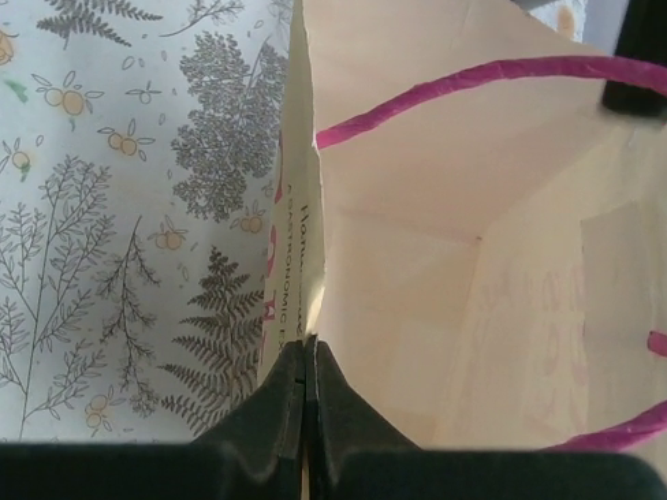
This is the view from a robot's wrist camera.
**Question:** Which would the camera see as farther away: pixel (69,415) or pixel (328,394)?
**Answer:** pixel (69,415)

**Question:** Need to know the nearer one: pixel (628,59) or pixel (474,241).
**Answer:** pixel (628,59)

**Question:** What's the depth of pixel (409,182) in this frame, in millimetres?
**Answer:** 308 millimeters

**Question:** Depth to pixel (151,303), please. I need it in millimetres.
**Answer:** 321 millimeters

